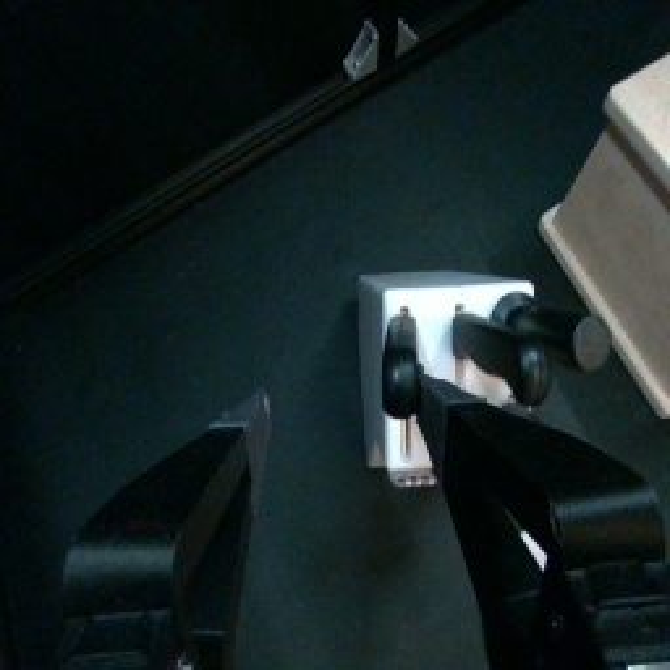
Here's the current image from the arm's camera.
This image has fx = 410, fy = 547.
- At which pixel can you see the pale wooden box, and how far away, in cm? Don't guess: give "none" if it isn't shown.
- x=624, y=223, 28.2 centimetres
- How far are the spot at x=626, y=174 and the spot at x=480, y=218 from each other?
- 10.8 centimetres
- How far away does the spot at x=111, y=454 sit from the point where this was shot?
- 30.4 centimetres
